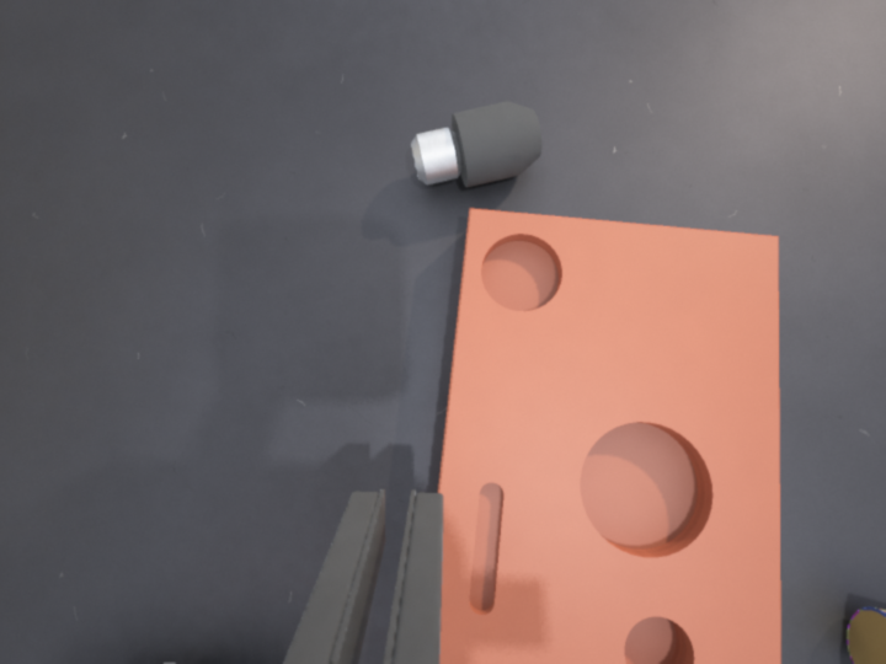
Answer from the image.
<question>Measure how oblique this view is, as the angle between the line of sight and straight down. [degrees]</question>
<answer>About 11°</answer>
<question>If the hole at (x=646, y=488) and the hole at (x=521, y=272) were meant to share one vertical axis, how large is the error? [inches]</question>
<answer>About 2.6 inches</answer>
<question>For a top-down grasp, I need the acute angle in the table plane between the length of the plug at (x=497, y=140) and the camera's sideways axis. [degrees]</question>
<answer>About 13°</answer>
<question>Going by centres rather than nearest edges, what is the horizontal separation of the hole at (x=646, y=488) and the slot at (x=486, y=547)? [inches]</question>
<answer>About 1.7 inches</answer>
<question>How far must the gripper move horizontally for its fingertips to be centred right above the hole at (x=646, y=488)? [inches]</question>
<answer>About 2.4 inches</answer>
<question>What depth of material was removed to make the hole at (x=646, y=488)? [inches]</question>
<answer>About 0.3 inches</answer>
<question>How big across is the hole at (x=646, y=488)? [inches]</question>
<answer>About 1.3 inches</answer>
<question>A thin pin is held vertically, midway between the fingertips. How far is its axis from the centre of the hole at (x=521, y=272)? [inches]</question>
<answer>About 2.7 inches</answer>
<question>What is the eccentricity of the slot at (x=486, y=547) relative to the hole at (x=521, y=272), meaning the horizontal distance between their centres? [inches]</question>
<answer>About 2.9 inches</answer>
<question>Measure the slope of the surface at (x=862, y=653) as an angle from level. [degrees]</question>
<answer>About 90°</answer>
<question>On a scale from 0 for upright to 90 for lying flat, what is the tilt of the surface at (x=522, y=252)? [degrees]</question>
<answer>About 90°</answer>
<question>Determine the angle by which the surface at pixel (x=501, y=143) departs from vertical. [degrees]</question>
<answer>About 58°</answer>
